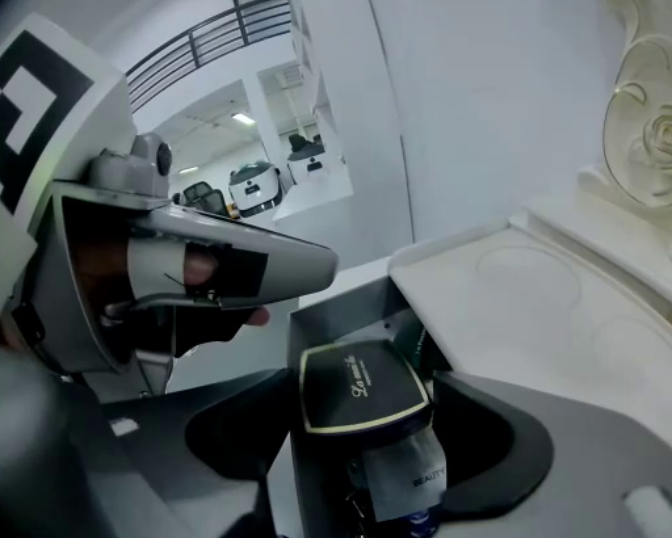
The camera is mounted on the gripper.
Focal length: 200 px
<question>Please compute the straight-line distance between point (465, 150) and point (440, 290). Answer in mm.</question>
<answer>477 millimeters</answer>
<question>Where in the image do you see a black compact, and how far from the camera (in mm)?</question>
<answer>(360, 387), 85 millimeters</answer>
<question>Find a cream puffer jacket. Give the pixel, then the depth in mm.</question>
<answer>not in frame</answer>
